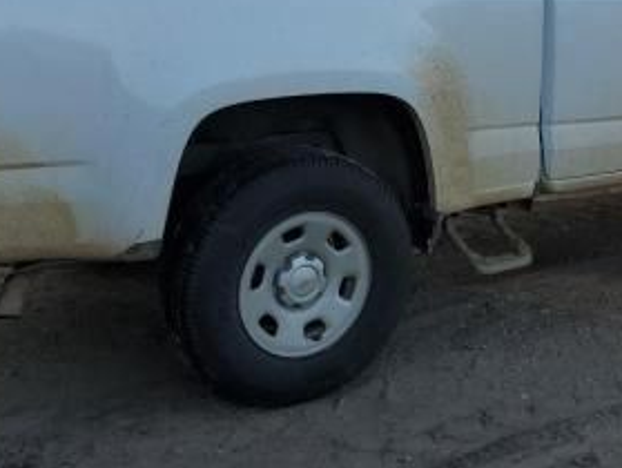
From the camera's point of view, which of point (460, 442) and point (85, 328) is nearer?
point (460, 442)

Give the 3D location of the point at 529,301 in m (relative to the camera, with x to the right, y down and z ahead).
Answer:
(0.94, 0.29, 4.78)

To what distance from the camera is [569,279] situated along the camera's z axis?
5.03m

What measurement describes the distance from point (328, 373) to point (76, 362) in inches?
40.8

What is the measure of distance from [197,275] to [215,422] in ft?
1.85

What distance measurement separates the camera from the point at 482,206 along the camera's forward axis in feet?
13.7

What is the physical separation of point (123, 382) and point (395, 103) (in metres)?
1.40

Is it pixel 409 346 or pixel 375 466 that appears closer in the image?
pixel 375 466

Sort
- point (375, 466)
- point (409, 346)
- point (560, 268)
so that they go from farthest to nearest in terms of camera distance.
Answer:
point (560, 268) → point (409, 346) → point (375, 466)

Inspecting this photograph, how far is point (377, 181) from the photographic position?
377cm

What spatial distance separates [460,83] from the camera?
3.88 m

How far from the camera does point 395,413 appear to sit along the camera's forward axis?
383cm

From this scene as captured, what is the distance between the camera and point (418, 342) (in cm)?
440

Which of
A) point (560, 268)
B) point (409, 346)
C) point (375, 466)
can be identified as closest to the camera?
point (375, 466)

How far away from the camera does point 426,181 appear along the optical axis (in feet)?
13.3

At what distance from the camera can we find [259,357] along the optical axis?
3.72 m

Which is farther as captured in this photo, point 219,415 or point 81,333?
point 81,333

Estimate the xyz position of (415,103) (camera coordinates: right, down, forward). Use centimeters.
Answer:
(36, -45, 381)

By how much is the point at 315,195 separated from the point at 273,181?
153 millimetres

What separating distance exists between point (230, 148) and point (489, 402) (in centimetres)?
125

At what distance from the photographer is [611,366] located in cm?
413

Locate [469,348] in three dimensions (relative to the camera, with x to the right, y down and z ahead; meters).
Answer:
(0.61, 0.44, 4.33)

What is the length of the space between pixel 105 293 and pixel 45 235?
161 cm
